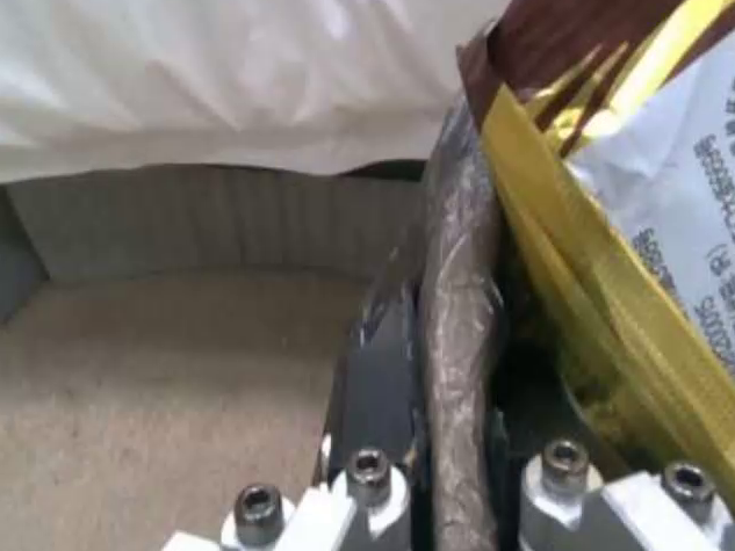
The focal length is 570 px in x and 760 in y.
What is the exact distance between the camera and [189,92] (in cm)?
48.5

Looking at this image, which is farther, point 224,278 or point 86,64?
point 224,278

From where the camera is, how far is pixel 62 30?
480 millimetres

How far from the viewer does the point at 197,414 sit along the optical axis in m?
0.661

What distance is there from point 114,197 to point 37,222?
112 millimetres

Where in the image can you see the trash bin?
[460, 356]

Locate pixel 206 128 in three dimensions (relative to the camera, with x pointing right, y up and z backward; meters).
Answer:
(-0.139, 0.095, -0.503)

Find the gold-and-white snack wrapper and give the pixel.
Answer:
(712, 240)

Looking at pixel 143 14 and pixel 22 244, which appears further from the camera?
pixel 22 244

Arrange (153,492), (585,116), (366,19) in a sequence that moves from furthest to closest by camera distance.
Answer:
(153,492)
(366,19)
(585,116)

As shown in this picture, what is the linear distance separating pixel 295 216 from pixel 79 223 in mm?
290

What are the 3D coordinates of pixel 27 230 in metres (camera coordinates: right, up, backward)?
(-0.452, 0.044, -0.774)

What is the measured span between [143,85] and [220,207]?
0.277 meters

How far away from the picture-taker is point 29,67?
1.645 feet

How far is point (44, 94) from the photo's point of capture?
51.0cm

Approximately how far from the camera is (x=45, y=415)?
2.203ft

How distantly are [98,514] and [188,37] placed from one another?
14.80 inches

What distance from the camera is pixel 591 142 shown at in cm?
12.4

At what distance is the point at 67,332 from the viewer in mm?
756
